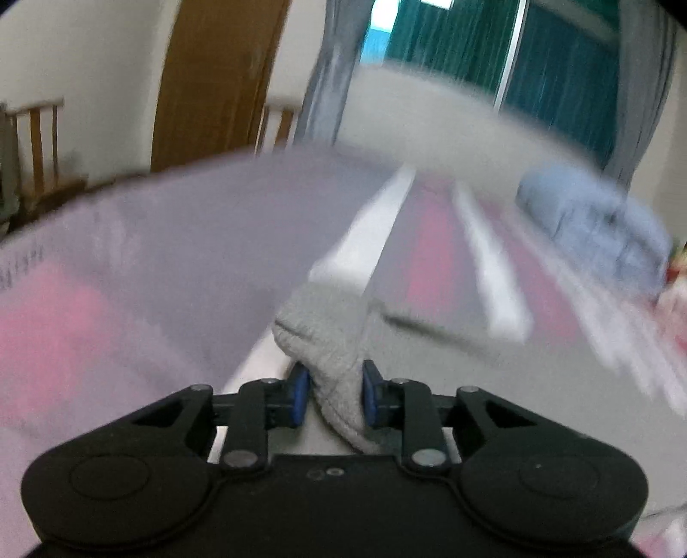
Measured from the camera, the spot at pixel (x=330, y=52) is 1267 millimetres away.
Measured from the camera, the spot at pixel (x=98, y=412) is 136 millimetres away.
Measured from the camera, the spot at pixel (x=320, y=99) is 1390 millimetres away.
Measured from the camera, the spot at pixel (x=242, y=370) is 196 millimetres away.
